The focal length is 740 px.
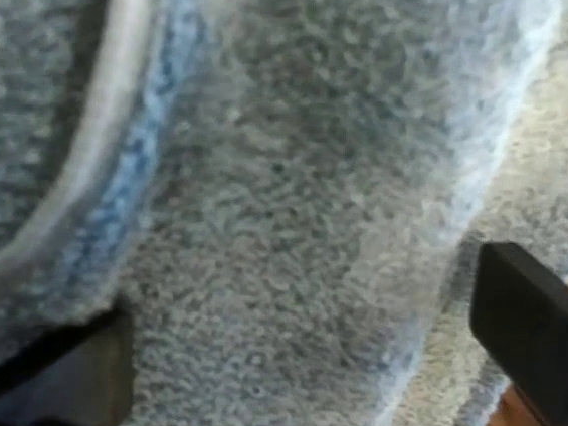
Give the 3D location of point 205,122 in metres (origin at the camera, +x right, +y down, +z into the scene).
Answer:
(-0.013, -0.015, 0.122)

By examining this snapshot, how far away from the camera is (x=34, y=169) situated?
0.351 feet

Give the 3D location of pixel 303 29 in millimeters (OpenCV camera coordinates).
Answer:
(3, -29, 118)

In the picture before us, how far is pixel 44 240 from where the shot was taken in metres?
0.11

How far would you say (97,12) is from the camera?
0.10 metres

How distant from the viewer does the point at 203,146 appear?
0.409 feet

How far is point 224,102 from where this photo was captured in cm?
12.2

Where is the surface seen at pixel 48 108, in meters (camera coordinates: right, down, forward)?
(-0.034, -0.015, 0.104)

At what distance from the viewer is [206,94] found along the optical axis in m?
0.12

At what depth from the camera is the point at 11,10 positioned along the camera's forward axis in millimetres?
93

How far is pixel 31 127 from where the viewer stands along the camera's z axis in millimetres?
103

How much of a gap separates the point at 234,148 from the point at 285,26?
0.02 metres

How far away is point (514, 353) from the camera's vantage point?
0.15m
